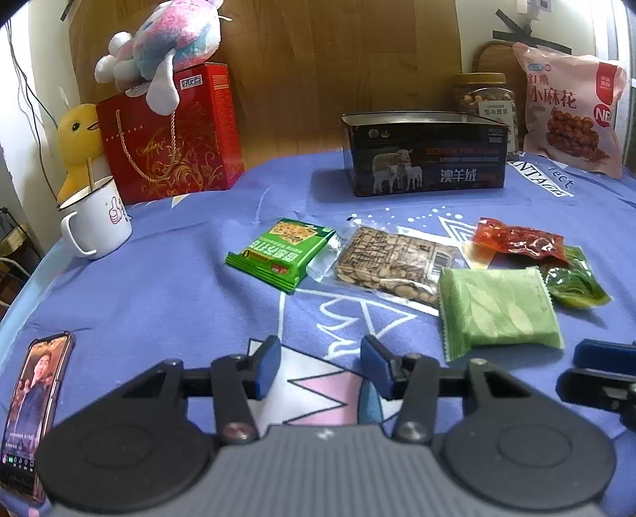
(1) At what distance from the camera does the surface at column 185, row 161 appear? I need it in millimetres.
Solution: 378 millimetres
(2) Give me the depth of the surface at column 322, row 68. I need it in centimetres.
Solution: 41.2 centimetres
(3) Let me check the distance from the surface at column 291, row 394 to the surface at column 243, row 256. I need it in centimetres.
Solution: 12.4 centimetres
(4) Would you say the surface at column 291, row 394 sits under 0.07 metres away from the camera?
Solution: Nope
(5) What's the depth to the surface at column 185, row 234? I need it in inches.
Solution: 11.8 inches
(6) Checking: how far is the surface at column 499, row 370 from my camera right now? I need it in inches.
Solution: 3.1 inches
